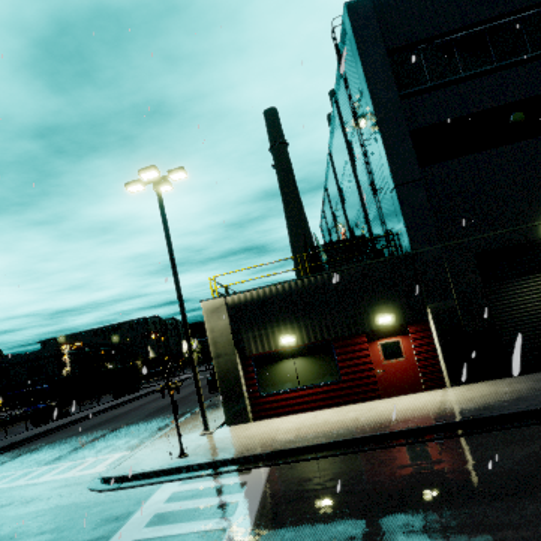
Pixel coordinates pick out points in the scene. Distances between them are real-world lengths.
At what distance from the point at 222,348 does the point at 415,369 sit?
7.02 m

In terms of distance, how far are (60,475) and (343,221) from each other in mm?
25876

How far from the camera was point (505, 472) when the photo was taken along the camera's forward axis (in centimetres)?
912

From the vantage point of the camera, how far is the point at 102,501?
37.8ft

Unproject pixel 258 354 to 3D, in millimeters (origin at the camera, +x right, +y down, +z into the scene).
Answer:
(-575, 3305, 18387)

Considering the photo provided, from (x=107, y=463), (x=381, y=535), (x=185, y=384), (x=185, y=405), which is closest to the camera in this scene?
(x=381, y=535)

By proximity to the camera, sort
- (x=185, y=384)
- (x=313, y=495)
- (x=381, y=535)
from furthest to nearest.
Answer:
(x=185, y=384), (x=313, y=495), (x=381, y=535)

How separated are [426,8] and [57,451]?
80.3 feet

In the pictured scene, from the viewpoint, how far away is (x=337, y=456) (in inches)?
476

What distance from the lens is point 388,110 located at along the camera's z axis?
1904 centimetres

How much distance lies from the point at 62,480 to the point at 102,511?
17.5ft

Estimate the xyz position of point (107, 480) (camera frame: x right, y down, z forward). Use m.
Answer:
(-4.69, 6.04, 12.88)

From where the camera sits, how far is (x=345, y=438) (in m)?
12.6

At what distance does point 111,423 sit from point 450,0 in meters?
27.8

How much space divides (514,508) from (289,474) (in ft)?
16.4

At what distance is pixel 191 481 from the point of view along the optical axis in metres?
12.0

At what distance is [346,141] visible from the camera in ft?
89.5

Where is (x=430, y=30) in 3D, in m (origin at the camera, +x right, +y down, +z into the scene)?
(5.78, -8.87, 19.54)

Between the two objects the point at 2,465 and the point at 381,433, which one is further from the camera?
the point at 2,465

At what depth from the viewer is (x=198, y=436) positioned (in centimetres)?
1690

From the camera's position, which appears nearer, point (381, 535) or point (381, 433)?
point (381, 535)

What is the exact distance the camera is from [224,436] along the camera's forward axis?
52.5 feet
